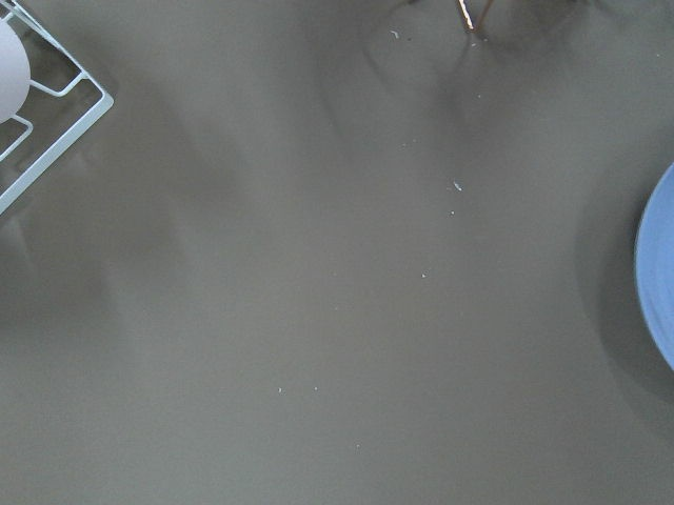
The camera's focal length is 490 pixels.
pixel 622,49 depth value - 0.378 m
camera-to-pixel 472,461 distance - 0.361 m
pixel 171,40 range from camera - 0.402 m
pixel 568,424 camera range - 0.358 m
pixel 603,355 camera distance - 0.361 m
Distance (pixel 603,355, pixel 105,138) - 0.422 m
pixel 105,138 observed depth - 0.398 m
